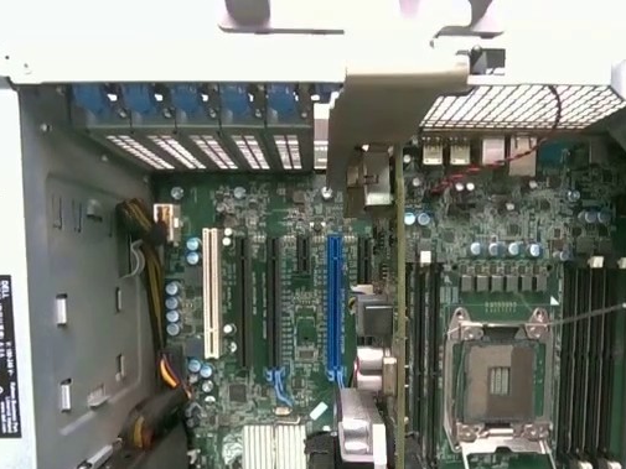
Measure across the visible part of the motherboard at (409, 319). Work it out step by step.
Actual span ≈ 31.4 cm
Opposite edges: (166, 310), (619, 328)
Apparent span = √((619 - 166)² + (328 - 310)²) = 453 px
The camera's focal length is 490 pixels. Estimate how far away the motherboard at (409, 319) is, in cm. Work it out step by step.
Distance from the camera = focal length × actual span / apparent span = 490 × 31.4 / 453 = 34.0 cm
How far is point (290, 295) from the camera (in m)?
0.334
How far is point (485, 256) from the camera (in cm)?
33.6
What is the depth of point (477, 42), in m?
0.181
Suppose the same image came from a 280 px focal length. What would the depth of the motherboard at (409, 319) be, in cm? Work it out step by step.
Distance from the camera = focal length × actual span / apparent span = 280 × 31.4 / 453 = 19.4 cm
